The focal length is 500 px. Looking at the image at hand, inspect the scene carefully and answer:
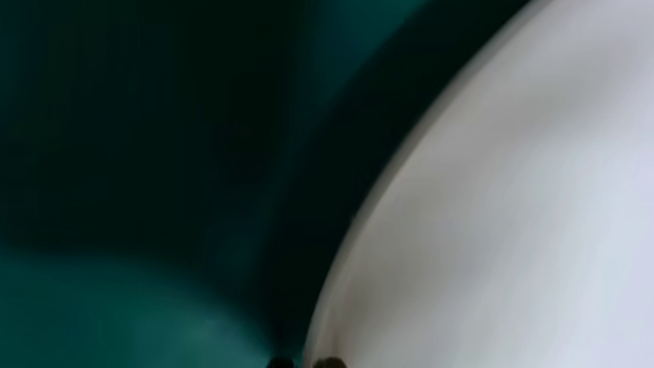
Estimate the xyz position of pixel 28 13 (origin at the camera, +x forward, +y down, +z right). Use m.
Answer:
(0.070, -0.024, -0.042)

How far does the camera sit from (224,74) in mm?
78

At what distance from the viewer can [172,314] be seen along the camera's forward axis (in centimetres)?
9.3

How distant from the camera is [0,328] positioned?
0.293ft

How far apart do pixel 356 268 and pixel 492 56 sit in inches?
1.74

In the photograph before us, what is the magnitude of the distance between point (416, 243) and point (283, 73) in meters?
0.040

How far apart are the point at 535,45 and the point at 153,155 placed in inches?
2.59

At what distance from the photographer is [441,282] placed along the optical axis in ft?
0.324

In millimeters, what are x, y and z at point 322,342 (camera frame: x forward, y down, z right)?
(99, 32, -1)

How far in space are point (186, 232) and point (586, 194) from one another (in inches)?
2.96

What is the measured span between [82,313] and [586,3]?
10.3cm

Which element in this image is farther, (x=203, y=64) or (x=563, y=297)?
(x=563, y=297)

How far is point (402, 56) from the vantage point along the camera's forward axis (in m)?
0.082

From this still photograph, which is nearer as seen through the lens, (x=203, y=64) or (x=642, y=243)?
(x=203, y=64)

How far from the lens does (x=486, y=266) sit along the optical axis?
0.099 metres

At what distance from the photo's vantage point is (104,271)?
88mm

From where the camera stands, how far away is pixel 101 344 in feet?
0.307

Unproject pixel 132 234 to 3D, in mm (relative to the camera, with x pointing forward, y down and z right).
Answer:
(86, 9, -34)

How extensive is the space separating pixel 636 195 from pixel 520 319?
33 mm

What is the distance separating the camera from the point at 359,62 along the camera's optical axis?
0.081 meters
